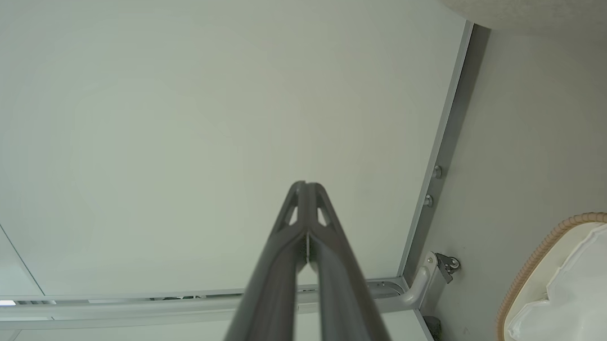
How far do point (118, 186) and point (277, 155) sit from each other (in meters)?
0.403

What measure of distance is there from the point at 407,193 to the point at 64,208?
0.917 meters

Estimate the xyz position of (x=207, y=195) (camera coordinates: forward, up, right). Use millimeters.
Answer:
(721, -67, -253)

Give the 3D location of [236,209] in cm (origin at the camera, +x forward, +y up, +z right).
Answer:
(75.5, -10.7, -18.4)

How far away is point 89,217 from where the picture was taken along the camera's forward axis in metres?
0.699

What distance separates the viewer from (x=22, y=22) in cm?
48.4

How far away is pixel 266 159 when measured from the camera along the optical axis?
69.9 centimetres

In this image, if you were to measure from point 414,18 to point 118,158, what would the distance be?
0.739 meters

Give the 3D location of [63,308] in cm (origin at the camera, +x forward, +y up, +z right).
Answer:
(76.1, -40.2, -69.7)

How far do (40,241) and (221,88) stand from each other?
2.182 feet

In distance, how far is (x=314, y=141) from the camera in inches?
27.21

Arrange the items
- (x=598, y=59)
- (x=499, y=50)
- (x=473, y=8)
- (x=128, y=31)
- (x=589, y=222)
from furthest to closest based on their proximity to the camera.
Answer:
(x=499, y=50) → (x=128, y=31) → (x=598, y=59) → (x=589, y=222) → (x=473, y=8)

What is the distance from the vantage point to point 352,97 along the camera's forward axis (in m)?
0.647

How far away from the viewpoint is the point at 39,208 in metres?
0.666

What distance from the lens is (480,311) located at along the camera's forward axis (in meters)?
0.677

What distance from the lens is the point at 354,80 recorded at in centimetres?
62.8

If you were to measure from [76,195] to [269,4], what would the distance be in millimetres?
651

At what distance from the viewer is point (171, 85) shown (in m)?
0.583

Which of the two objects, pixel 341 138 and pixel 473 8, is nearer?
pixel 473 8

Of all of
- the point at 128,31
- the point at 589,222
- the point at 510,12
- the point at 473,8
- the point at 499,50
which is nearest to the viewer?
the point at 510,12

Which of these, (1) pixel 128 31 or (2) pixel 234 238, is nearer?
(1) pixel 128 31

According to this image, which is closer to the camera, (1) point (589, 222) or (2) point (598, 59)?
(1) point (589, 222)

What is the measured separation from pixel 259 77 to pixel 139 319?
0.745m
